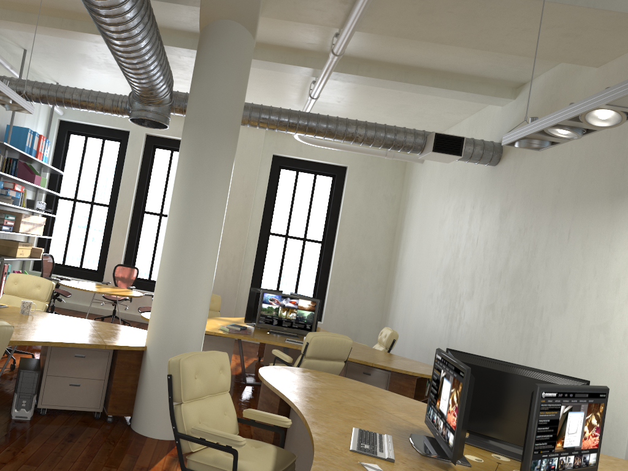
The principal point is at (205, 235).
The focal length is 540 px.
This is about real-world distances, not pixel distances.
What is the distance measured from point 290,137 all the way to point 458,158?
4752 millimetres

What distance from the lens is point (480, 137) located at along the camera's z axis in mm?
7901

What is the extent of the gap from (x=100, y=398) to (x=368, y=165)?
8.26 metres

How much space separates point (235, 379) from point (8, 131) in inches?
226

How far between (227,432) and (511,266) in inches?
183

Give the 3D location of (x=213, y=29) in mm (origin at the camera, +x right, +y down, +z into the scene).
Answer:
(69, -1831, 4841)

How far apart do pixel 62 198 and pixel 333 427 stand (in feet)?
31.5

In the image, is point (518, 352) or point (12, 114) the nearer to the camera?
point (518, 352)

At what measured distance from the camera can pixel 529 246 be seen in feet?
20.0

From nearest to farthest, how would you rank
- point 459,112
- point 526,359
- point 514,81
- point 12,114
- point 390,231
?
point 526,359 → point 514,81 → point 459,112 → point 12,114 → point 390,231

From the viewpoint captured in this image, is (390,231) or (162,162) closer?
(390,231)

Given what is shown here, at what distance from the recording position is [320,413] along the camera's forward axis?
358cm

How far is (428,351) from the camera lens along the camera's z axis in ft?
27.7

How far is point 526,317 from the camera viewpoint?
5.93 metres

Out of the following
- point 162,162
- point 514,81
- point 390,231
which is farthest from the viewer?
point 162,162

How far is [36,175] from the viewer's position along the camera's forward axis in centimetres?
991

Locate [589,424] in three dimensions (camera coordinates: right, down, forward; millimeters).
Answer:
(2094, 1033, 2969)

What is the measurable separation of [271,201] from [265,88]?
128 inches

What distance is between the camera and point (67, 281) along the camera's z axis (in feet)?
31.6

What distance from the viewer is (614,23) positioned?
4.57 meters

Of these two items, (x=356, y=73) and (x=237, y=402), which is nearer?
(x=237, y=402)

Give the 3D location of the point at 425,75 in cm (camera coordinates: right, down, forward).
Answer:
(287, -209, 710)

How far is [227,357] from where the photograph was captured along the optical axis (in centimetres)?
369
